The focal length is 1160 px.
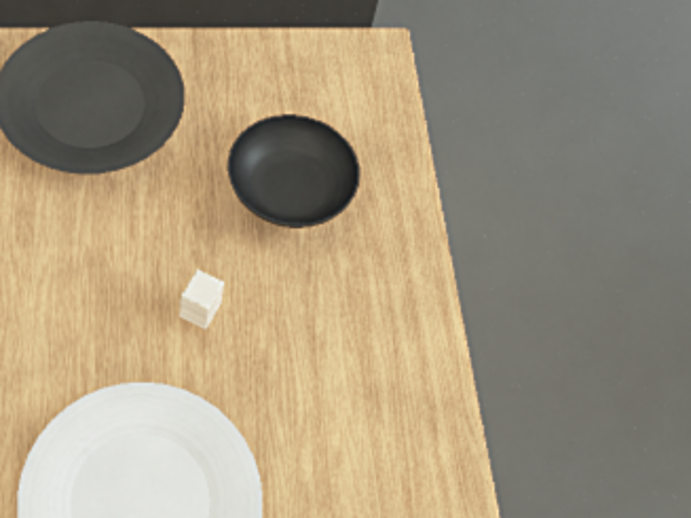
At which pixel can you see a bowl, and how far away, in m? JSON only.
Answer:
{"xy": [294, 170], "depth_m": 1.321}

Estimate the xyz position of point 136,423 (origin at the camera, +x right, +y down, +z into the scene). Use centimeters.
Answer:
(-20.5, 16.2, 114.4)

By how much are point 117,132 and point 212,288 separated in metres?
0.251

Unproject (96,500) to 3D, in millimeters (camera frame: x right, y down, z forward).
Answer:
(-236, 228, 1105)

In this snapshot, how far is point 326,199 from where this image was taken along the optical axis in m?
1.306

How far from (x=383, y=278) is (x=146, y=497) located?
348 millimetres

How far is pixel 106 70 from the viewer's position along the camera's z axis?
1.350m

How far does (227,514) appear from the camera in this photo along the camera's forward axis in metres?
1.114

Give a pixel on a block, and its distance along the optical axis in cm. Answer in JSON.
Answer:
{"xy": [201, 299], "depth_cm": 117.4}

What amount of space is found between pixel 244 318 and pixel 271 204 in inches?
5.63

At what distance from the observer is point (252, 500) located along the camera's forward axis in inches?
44.14

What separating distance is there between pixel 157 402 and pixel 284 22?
0.726 metres

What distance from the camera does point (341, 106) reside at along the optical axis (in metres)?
1.381

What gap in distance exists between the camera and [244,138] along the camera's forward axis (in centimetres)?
129.8

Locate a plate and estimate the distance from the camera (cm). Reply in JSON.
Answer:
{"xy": [140, 504], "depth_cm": 111.0}

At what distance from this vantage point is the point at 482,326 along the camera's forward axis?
2.040 meters

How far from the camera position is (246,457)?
1.139 m
